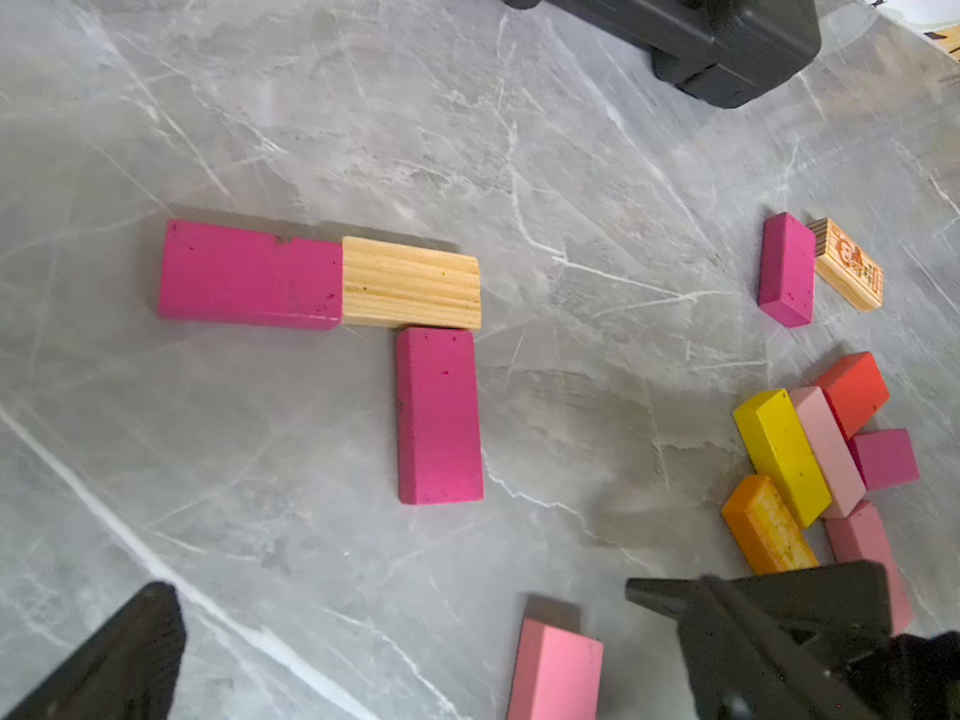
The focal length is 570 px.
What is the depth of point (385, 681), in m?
0.195
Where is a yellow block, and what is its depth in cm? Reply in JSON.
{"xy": [770, 427], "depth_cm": 29.7}
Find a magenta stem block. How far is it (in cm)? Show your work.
Location: (787, 239)
Edges: (784, 324), (791, 216)
Apparent size = √((791 - 784)² + (324 - 216)²) = 108 px
Real size ≈ 6.4 cm
Depth = focal length × real size / apparent size = 570 × 6.4 / 108 = 33.8 cm
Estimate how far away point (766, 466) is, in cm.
29.7
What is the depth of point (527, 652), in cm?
21.5
